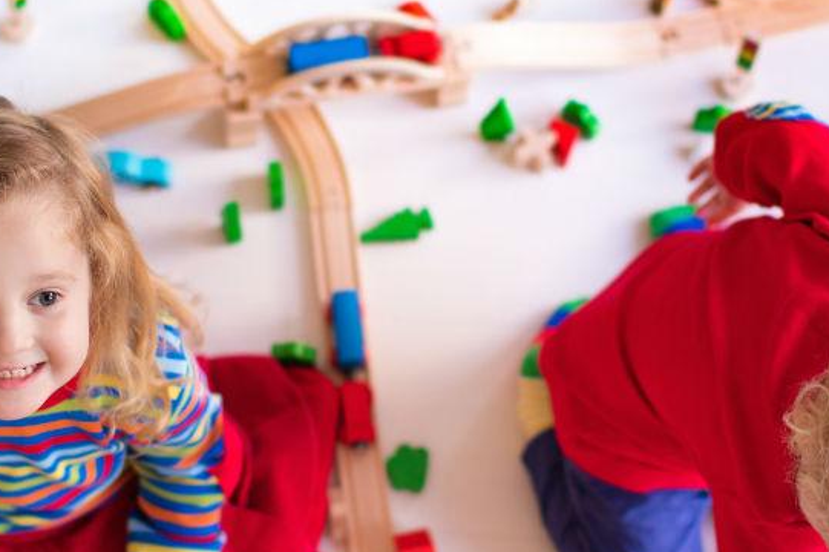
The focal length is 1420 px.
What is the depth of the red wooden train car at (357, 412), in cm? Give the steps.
Opposite edges: (356, 379), (356, 446)
Actual size ≈ 5.9 cm
Size in pixels = 446 - 379 = 67 px
Depth = focal length · actual size / size in pixels = 1420 · 5.9 / 67 = 125.0 cm
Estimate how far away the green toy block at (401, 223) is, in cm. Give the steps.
Opposite edges: (361, 233), (433, 227)
Actual size ≈ 6.7 cm
Size in pixels = √((433 - 361)² + (233 - 227)²) = 72 px
Depth = focal length · actual size / size in pixels = 1420 · 6.7 / 72 = 132.1 cm
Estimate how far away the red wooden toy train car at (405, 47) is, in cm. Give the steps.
Opposite edges: (377, 39), (443, 51)
Actual size ≈ 6.0 cm
Size in pixels = √((443 - 377)² + (51 - 39)²) = 67 px
Depth = focal length · actual size / size in pixels = 1420 · 6.0 / 67 = 127.2 cm
